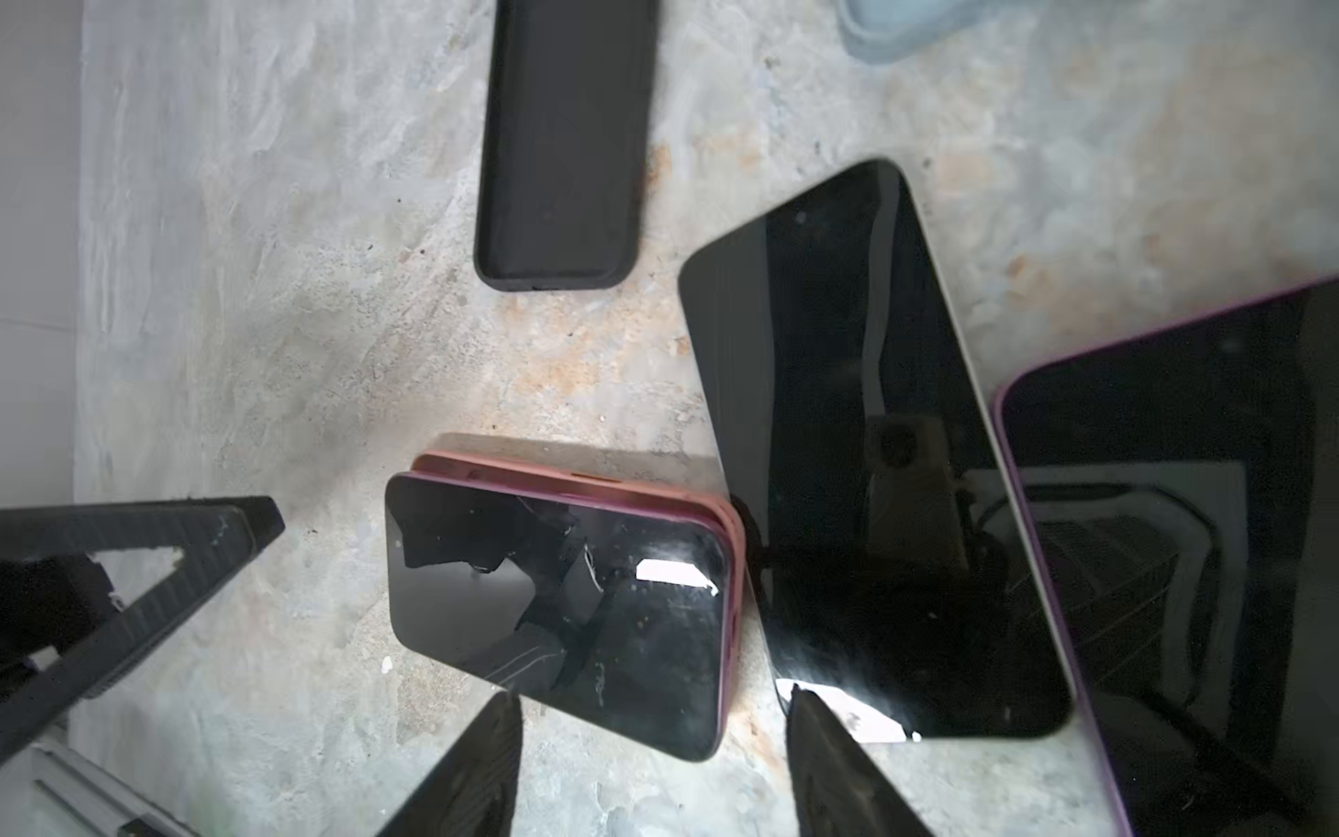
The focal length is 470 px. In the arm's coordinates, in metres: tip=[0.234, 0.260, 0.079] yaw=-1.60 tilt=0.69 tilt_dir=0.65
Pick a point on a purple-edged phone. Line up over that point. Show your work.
Purple-edged phone: at (1174, 434)
Spot straight below the gripper: (713, 646)
Error right in the image ≈ 0.102 m
Error up in the image ≈ 0.054 m
Image right, in the arm's axes = (cos(yaw), sin(yaw)) = (cos(-1.60), sin(-1.60)) = (-0.029, -1.000)
Image up, in the arm's axes = (-sin(yaw), cos(yaw)) = (1.000, -0.029)
Move = error right · image right + error up · image up = 0.102 · (-0.029, -1.000) + 0.054 · (1.000, -0.029) = (0.051, -0.104) m
Goal = tip + move = (0.234, 0.260) + (0.051, -0.104) = (0.285, 0.156) m
Length of the move = √(0.051² + (-0.104)²) = 0.116 m
Lined up to begin with (within 0.02 m)? 0.116 ≥ 0.02, so no
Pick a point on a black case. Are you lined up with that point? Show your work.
Black case: at (574, 50)
Spot straight below the gripper: (713, 646)
Error right in the image ≈ -0.057 m
Error up in the image ≈ 0.200 m
Image right, in the arm's axes = (cos(yaw), sin(yaw)) = (cos(-1.60), sin(-1.60)) = (-0.029, -1.000)
Image up, in the arm's axes = (-sin(yaw), cos(yaw)) = (1.000, -0.029)
Move = error right · image right + error up · image up = -0.057 · (-0.029, -1.000) + 0.200 · (1.000, -0.029) = (0.202, 0.051) m
Goal = tip + move = (0.234, 0.260) + (0.202, 0.051) = (0.436, 0.311) m
Length of the move = √(0.202² + 0.051²) = 0.208 m
Lined up (within 0.02 m)? 0.208 ≥ 0.02, so no
